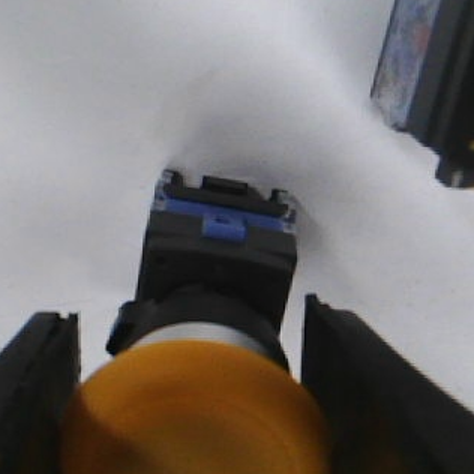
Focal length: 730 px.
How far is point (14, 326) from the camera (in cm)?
18.3
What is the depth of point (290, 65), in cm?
16.0
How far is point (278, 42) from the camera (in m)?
0.16
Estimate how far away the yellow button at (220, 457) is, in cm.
10.2
